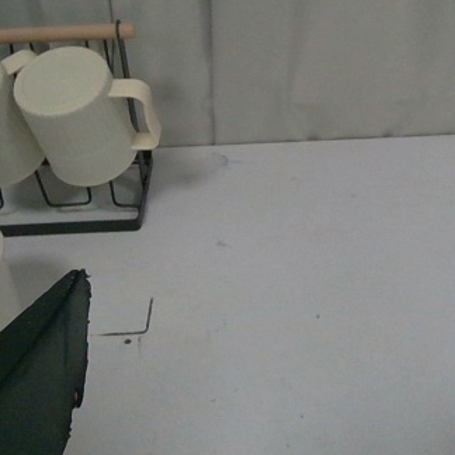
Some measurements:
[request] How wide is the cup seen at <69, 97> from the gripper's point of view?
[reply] About 94 mm across.
